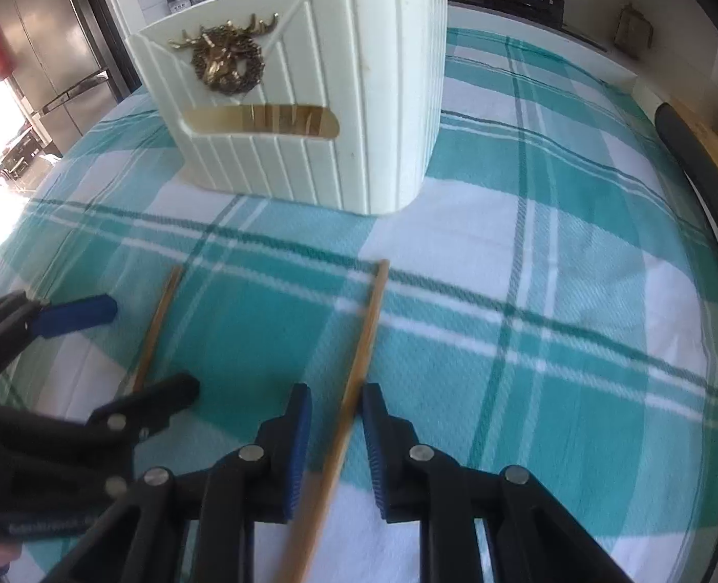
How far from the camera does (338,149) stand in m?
0.13

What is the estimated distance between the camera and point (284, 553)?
0.09 m

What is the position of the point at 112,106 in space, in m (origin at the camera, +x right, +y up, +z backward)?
(-0.725, 0.587, -0.608)

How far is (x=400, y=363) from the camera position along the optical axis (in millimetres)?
129

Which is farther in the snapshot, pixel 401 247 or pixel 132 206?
pixel 132 206

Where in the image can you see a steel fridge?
(33, 47)

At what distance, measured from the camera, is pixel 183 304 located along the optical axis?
148 mm

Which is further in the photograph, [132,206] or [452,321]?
[132,206]

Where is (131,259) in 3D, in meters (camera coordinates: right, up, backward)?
(-0.148, 0.023, -0.168)

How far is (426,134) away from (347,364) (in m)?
0.12

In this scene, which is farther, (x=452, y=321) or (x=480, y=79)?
(x=480, y=79)

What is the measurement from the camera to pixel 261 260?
0.16m

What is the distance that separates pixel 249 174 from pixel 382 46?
109mm

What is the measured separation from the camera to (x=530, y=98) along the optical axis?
0.821ft

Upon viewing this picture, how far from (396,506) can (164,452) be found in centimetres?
11.3

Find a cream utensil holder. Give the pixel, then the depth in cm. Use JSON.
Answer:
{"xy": [314, 134], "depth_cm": 13.3}

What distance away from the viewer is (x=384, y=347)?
0.13 m

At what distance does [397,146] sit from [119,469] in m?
0.17

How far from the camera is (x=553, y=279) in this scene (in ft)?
0.47
